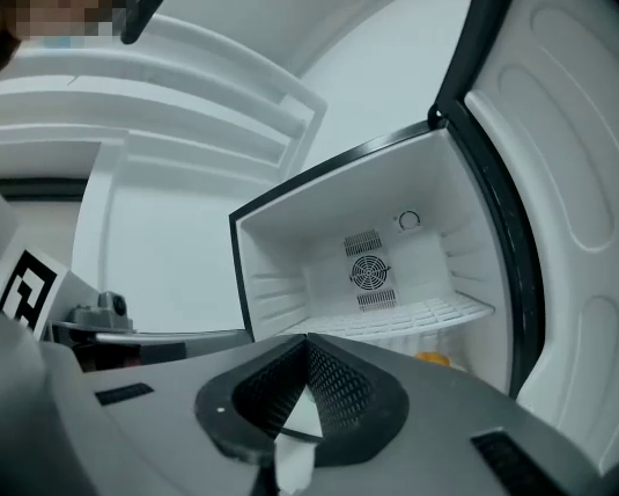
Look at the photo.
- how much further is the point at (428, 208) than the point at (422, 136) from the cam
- Close to 170 mm.
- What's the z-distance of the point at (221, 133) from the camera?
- I'd say 820 mm.
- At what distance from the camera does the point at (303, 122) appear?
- The camera is 942 mm from the point at (303, 122).
